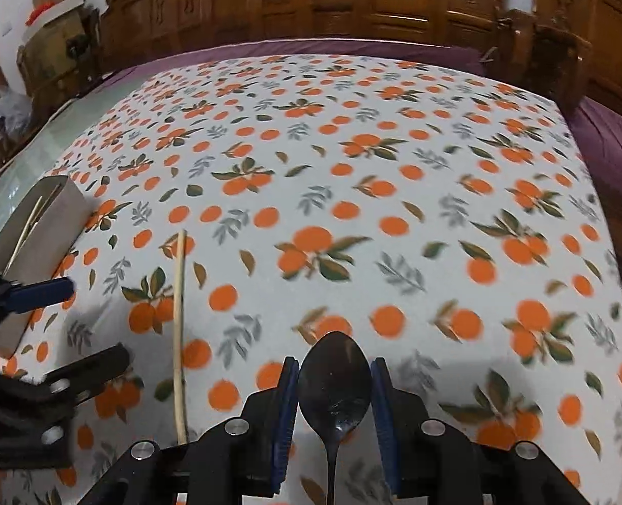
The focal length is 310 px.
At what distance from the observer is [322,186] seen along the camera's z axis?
261mm

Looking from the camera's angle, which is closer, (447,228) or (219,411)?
(219,411)

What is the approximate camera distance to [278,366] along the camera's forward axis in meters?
0.172

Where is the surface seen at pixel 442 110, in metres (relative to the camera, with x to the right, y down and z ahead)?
(0.156, -0.180, 0.334)

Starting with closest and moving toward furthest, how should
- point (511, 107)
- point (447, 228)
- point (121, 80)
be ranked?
point (447, 228) < point (511, 107) < point (121, 80)

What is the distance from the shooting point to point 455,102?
1.138 ft

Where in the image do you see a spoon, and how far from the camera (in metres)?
[334,391], 0.107 metres

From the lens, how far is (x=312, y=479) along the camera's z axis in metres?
0.131

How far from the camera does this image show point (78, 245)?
27.2cm

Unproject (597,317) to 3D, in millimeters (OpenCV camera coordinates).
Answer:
(211, 40, 156)

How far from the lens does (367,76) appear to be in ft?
1.354

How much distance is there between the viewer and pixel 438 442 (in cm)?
6.5

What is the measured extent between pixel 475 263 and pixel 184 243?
0.731 feet

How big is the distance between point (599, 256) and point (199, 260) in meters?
0.337

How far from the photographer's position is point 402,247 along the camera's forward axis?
21.3cm

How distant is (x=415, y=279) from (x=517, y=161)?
0.198 metres

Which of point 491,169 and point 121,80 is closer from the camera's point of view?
point 491,169

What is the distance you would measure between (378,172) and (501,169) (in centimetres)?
12.6
